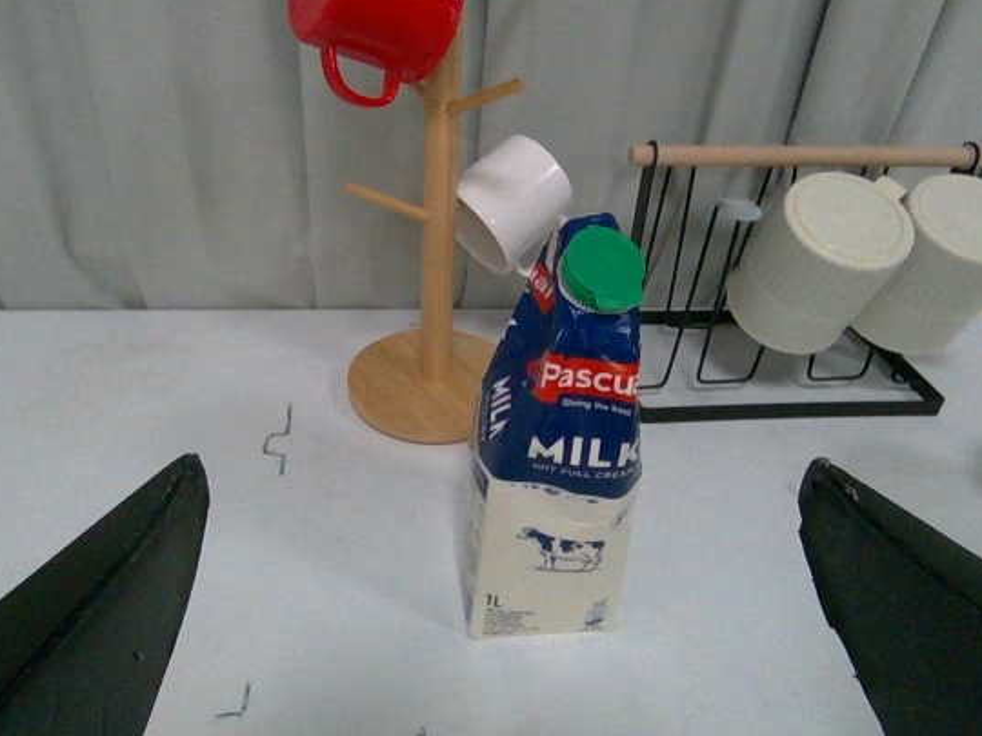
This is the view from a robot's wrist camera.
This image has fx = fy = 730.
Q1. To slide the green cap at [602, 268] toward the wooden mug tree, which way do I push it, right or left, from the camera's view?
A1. left

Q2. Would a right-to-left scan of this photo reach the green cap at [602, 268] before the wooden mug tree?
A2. yes

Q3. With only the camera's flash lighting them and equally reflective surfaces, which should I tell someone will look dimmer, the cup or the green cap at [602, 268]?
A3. the cup

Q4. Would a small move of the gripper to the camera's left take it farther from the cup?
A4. yes

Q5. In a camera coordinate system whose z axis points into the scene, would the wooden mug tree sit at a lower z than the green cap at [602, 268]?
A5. no

